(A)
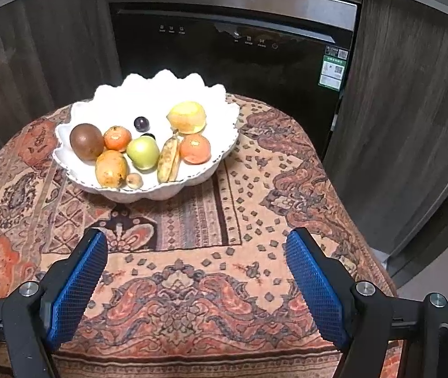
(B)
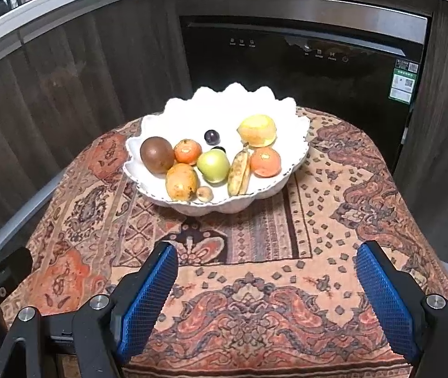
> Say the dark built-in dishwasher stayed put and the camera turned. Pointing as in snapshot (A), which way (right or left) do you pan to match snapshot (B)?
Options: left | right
left
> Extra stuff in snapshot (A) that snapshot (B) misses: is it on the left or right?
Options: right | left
right
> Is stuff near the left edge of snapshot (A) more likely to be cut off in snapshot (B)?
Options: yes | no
no
